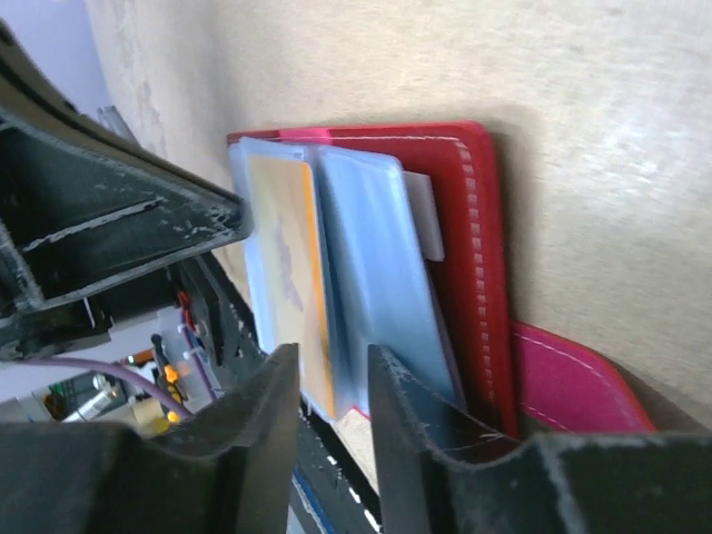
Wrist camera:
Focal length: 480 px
<question>What distance separates pixel (x=101, y=117) from the camera, in cm? Return JSON.</question>
<answer>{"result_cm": 58}</answer>
<question>What's the camera's distance to pixel (x=571, y=92), in cm? Return JSON.</question>
<answer>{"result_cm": 8}</answer>
<question>Tell me the distance from the camera to pixel (x=650, y=289). Answer in cm. Return JSON.</question>
<answer>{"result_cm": 8}</answer>
<question>If you stretched a string from pixel (x=650, y=289) straight to pixel (x=101, y=117), how long would it be, in cm? Return JSON.</question>
<answer>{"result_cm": 65}</answer>
<question>For this photo, is pixel (x=596, y=326) or pixel (x=121, y=233) closer to the camera? Return JSON.</question>
<answer>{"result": "pixel (x=596, y=326)"}</answer>
<question>What distance separates pixel (x=664, y=292) from the camera, in cm? Return JSON.</question>
<answer>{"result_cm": 7}</answer>
